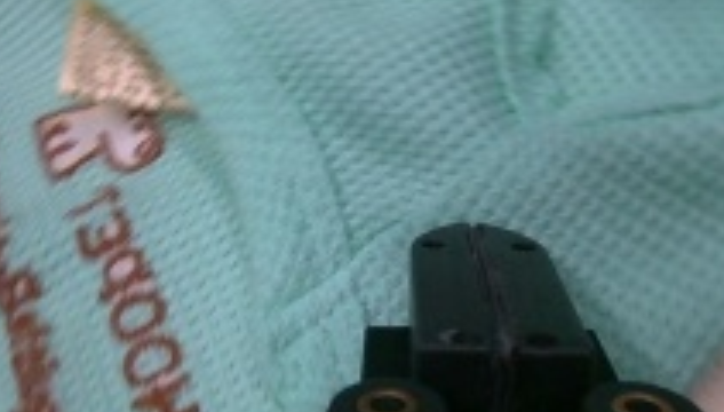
[request] Determine whether point (108, 262) is located at a distance greater than 6 centimetres from the camera. Reply YES or NO.
[reply] YES
[request] What's farther from the viewpoint: point (485, 410) or point (303, 207)?
[reply] That's point (303, 207).
[request] How far does point (283, 42) lie from the point of view of this shot?
[reply] 11.1 centimetres.
[request] Distance, point (283, 42) to point (485, 410)?
[reply] Straight line: 6.4 centimetres.
[request] Please tell me the depth of point (5, 207) as seen from the camera.
[reply] 12.4 centimetres or so.
[request] What's the length of the vector from point (571, 173) to point (108, 262)?
[reply] The distance is about 6.5 centimetres.
[request] Determine whether point (571, 173) is located at a distance greater than 20 centimetres from the camera. Reply YES or NO.
[reply] NO
[request] How far into the scene is point (670, 382), counting from the camera?
[reply] Estimated at 8.7 centimetres.
